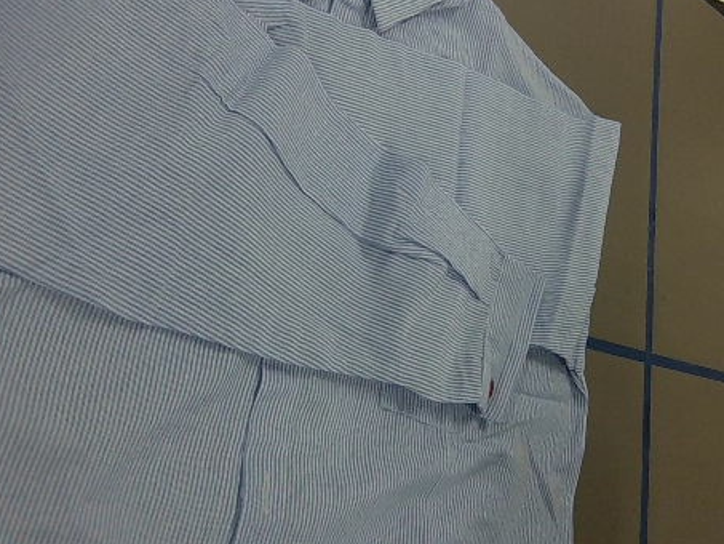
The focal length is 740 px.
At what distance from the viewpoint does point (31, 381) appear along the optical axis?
0.35 m

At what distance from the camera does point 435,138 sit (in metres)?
0.52

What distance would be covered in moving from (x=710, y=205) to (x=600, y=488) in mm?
329

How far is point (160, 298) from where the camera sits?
15.29 inches

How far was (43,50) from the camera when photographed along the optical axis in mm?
370

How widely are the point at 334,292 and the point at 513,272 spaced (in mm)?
159

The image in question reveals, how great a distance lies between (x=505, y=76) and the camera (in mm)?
566

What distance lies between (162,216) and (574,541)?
38.9 centimetres

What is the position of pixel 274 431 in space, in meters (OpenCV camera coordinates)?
(-0.048, 0.088, 0.423)

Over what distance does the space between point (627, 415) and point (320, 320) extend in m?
0.32

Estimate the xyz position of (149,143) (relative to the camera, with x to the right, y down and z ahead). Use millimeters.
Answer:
(-109, -67, 391)

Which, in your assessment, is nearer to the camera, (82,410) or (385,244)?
(82,410)

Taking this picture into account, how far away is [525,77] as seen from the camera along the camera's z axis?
0.58 metres

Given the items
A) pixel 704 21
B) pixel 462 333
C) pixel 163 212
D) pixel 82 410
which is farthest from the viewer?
pixel 704 21

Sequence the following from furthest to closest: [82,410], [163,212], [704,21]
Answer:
[704,21] → [163,212] → [82,410]

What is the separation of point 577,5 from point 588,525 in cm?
43.7

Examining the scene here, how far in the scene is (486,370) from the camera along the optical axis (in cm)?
50.5

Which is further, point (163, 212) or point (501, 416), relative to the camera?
point (501, 416)

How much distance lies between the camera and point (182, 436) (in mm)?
392

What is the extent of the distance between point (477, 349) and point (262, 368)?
0.515ft

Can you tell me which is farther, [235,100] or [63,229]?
[235,100]

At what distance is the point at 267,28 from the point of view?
17.44 inches

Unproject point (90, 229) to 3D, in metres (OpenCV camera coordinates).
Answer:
(-0.132, -0.021, 0.372)
